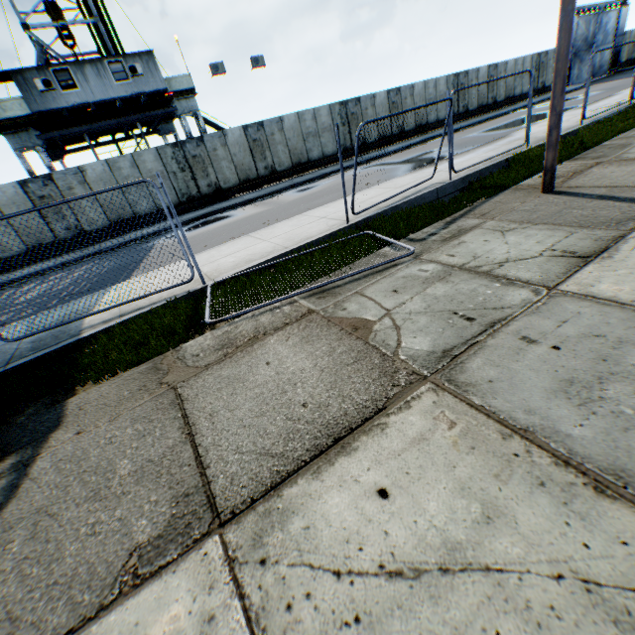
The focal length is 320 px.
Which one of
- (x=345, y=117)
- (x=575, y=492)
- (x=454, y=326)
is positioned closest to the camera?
(x=575, y=492)

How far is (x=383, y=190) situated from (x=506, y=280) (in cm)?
730

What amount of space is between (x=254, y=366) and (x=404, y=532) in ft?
7.51

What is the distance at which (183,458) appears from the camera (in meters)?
2.75

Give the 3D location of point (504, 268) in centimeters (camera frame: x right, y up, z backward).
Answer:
(248, 65, -421)

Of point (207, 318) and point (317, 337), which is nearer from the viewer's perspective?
point (317, 337)

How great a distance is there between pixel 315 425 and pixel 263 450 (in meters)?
0.47

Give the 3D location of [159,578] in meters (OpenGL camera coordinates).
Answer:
(-0.98, -1.62, -1.97)

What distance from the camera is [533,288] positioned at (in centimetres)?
366

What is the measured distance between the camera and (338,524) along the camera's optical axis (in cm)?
199

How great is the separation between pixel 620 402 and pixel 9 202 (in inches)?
820

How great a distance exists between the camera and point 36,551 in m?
2.33

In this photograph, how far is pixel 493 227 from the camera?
5.48m

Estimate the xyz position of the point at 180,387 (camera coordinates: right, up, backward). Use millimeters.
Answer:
(-1585, -807, -3662)

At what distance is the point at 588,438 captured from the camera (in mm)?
2076

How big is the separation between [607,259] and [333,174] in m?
16.9

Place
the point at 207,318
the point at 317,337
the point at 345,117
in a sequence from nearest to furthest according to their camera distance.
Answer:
1. the point at 317,337
2. the point at 207,318
3. the point at 345,117

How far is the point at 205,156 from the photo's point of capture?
695 inches

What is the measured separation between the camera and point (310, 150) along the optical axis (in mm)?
20578

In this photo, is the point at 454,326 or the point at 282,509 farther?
the point at 454,326

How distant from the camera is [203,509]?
2.30 metres

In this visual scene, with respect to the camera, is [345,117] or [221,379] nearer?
[221,379]

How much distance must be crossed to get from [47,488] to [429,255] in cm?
543
